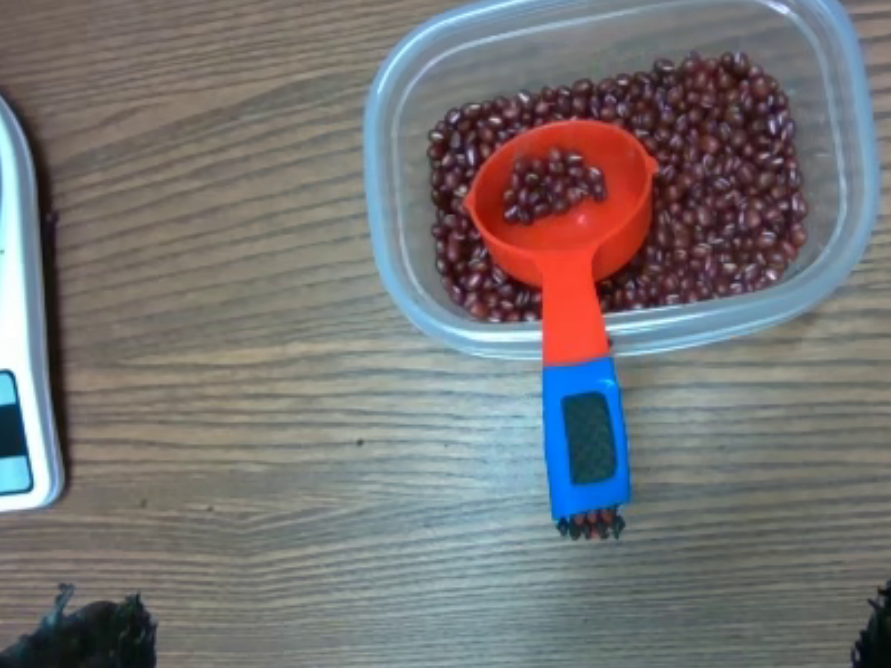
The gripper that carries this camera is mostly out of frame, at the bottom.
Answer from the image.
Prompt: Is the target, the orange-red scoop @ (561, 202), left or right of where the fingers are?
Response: right

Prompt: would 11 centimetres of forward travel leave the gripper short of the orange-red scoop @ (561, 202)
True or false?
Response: true

